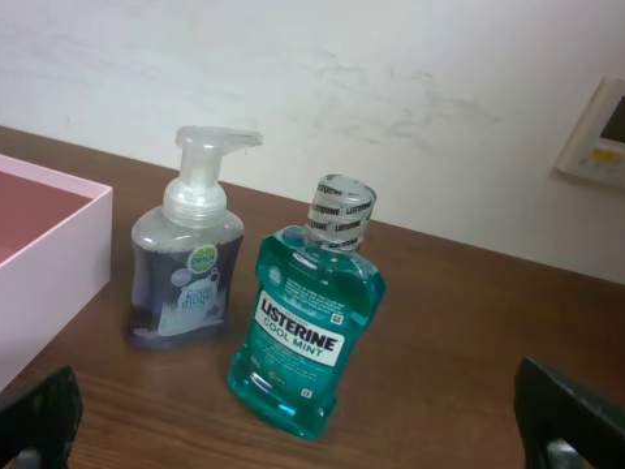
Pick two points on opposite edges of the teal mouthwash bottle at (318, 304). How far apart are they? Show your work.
True size ≈ 6.9 cm
Edge pixels: (258, 277), (367, 326)
Size in the image = √((367 − 258)² + (326 − 277)²) = 120 px
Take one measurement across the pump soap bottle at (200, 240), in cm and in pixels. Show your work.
True size ≈ 7.8 cm
Edge pixels: (132, 226), (238, 248)
Size in the image = √((238 − 132)² + (248 − 226)²) = 108 px
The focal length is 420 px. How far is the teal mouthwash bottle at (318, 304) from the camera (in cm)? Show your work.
Distance = focal length × true size / size in the image = 420 × 6.9 / 120 = 24.1 cm
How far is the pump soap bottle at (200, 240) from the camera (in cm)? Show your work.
Distance = focal length × true size / size in the image = 420 × 7.8 / 108 = 30.3 cm
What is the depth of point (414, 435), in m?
0.310
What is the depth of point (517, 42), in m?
0.509
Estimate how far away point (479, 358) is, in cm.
40.6
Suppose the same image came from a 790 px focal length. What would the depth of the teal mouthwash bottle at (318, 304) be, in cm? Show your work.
Distance = focal length × true size / size in the image = 790 × 6.9 / 120 = 45.4 cm
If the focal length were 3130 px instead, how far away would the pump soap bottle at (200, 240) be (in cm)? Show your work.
Distance = focal length × true size / size in the image = 3130 × 7.8 / 108 = 226.1 cm
